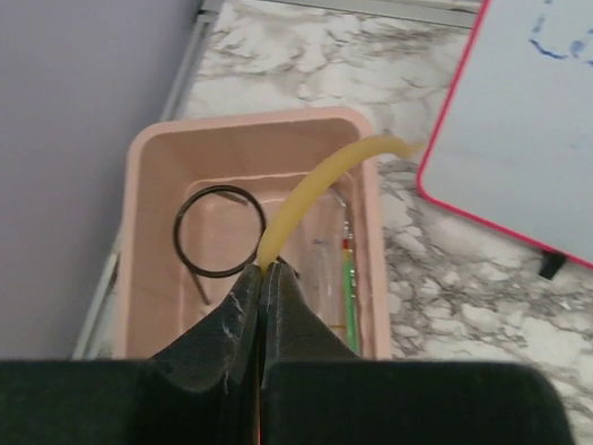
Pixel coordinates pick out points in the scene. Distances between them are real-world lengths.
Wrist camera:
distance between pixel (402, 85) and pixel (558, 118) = 19.6 cm
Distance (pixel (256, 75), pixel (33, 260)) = 32.9 cm
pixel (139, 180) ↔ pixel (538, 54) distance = 35.6 cm
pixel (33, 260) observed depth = 47.9 cm
